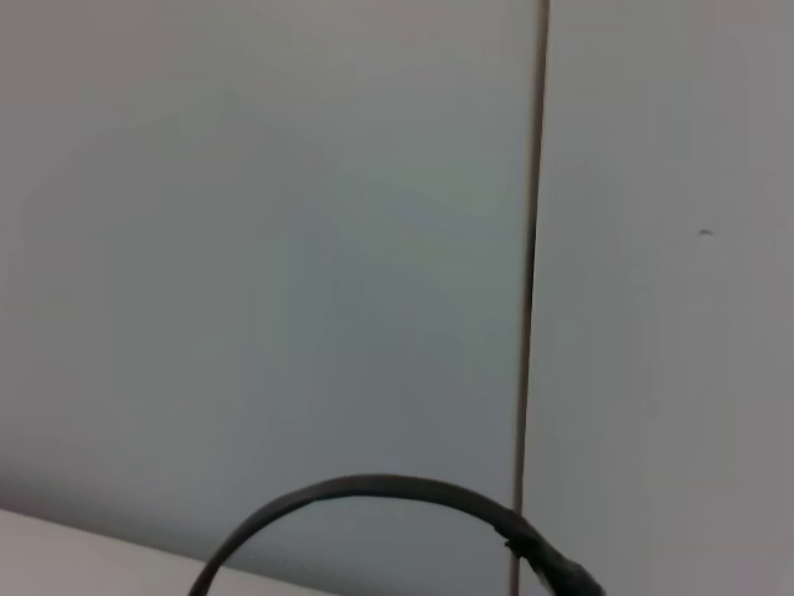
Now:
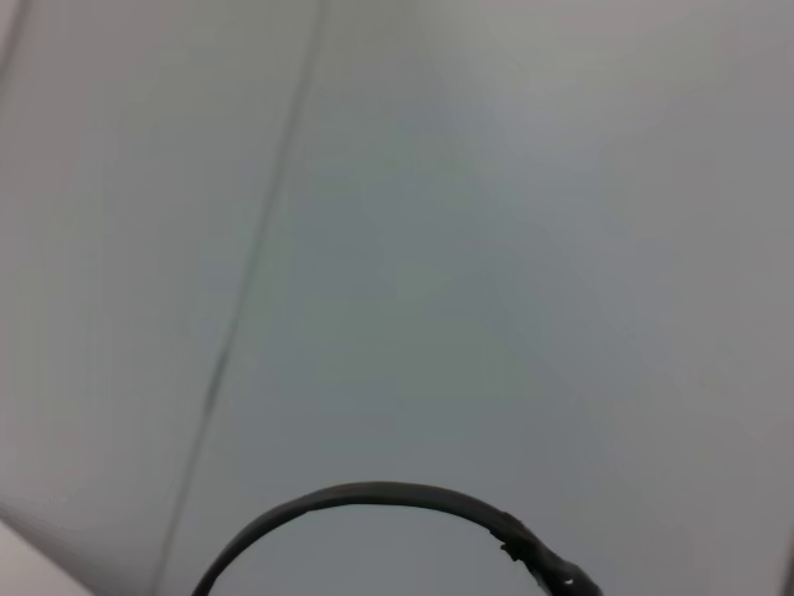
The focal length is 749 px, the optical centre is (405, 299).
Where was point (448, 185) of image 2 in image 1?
out of view
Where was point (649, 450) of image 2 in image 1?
[402, 168]
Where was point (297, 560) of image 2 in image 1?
[119, 383]
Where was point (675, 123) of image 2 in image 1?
out of view
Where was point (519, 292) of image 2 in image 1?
[246, 48]
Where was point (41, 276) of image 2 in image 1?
out of view
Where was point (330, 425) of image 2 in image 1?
[107, 246]
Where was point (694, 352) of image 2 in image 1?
[419, 59]
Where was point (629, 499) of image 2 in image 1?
[396, 220]
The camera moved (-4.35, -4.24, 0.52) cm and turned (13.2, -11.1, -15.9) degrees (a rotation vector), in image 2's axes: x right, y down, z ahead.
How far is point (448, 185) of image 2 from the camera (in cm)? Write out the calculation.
Match in image 1: out of view, so can't triangulate
Estimated depth ~ 48.5 cm
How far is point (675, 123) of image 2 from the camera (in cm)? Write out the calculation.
Match in image 1: out of view, so can't triangulate
Estimated depth ~ 40.7 cm
